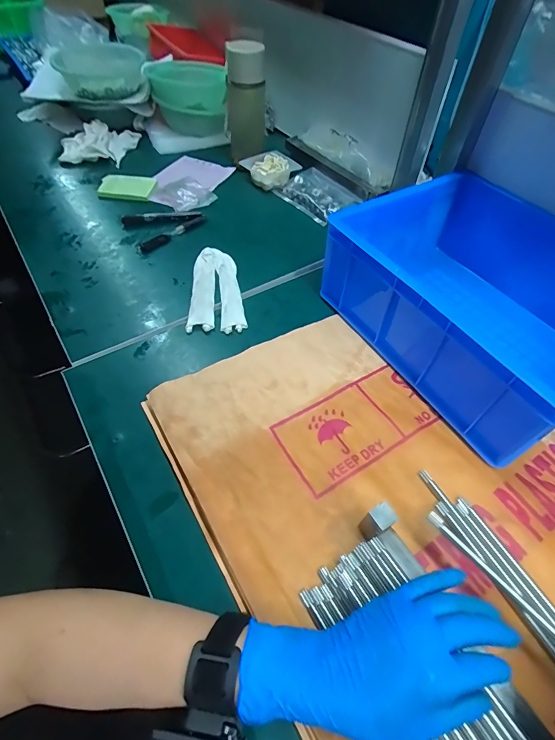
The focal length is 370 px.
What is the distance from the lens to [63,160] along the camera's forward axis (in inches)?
30.05

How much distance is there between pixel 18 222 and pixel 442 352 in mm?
715

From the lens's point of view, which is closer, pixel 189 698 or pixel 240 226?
pixel 189 698

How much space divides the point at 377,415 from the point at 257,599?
0.229 m

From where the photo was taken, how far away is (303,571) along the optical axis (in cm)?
33.7

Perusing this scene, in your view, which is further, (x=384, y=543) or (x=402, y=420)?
(x=402, y=420)

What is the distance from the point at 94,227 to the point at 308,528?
0.611m

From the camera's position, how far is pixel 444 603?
0.272 m

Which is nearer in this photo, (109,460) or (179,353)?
(109,460)

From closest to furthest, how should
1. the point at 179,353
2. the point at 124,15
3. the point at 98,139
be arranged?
the point at 179,353 → the point at 98,139 → the point at 124,15

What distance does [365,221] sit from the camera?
50.2 centimetres

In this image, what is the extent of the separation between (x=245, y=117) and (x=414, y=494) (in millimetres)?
728

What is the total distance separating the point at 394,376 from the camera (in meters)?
0.475

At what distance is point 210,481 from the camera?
372 mm

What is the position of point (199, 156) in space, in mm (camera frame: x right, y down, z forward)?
(-171, -470, 824)

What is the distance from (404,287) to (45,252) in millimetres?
562

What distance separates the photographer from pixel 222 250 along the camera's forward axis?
1.992 feet

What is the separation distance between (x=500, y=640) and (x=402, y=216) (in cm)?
49.5

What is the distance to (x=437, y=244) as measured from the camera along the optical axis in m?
0.626

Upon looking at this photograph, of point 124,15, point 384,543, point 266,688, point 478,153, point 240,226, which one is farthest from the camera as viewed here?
point 124,15

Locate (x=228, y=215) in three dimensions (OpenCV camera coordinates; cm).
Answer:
(-8.8, -28.1, 68.0)

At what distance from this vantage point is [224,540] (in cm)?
34.3

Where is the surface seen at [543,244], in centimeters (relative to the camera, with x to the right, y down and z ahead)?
(38.3, -18.1, 53.9)
